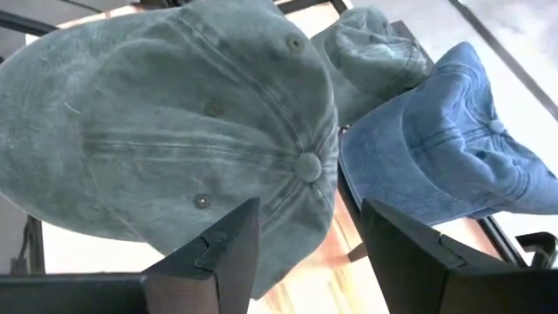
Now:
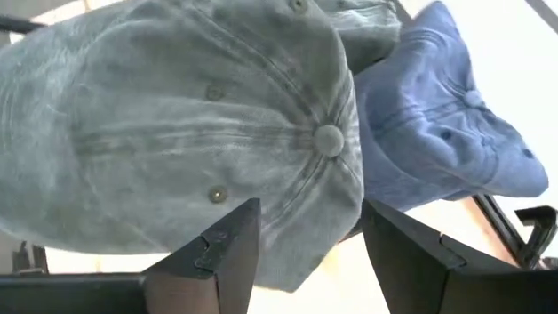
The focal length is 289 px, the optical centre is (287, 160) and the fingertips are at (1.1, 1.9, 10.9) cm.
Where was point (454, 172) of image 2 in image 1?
[489, 187]
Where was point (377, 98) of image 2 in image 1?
[415, 119]
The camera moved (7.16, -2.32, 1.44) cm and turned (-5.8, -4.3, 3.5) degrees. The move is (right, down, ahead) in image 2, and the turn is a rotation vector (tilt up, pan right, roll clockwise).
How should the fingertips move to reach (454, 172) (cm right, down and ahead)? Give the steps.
In image 1: (489, 187)
Lens distortion: small
Corrected for the turn = (489, 187) rotated by (5.8, 4.3, -3.5) degrees = (523, 145)
Shift in x = 523 - 454 = 69 px
Pixels from centre = 523 - 287 = 236 px
Depth = (focal length × move right - pixels from centre × move ahead) / shift = (289 × 7.16 - 236 × 1.44) / 69 = (2069.24 - 339.84) / 69 = 1729.4 / 69 = 25.1 cm
Right of the camera = (x - centre x) × depth / focal length = (454 - 287) × 25.1 / 289 = 14.5 cm
Down from the camera = (y - centre y) × depth / focal length = (172 - 160) × 25.1 / 289 = 1.0 cm
From the fingertips = (right, down, depth) - fingertips = (14.5, 1.0, 25.1) - (1.1, 1.9, 10.9) = (13.4, -0.9, 14.2) cm
If I closed now, would that point be between the fingertips? no
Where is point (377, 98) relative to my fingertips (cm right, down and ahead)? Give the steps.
In image 1: (415, 119)
Lens distortion: small
Corrected for the turn = (415, 119) rotated by (5.8, 4.3, -3.5) degrees = (441, 78)
Shift in x = 441 - 377 = 64 px
Pixels from centre = 441 - 287 = 154 px
Depth = (focal length × move right - pixels from centre × move ahead) / shift = (289 × 7.16 - 154 × 1.44) / 64 = (2069.24 - 221.76) / 64 = 1847.48 / 64 = 28.9 cm
Right of the camera = (x - centre x) × depth / focal length = (377 - 287) × 28.9 / 289 = 9.0 cm
Down from the camera = (y - centre y) × depth / focal length = (98 - 160) × 28.9 / 289 = -6.2 cm
From the fingertips = (right, down, depth) - fingertips = (9.0, -6.2, 28.9) - (1.1, 1.9, 10.9) = (7.9, -8.1, 18.0) cm
If I closed now, would that point be between the fingertips? no
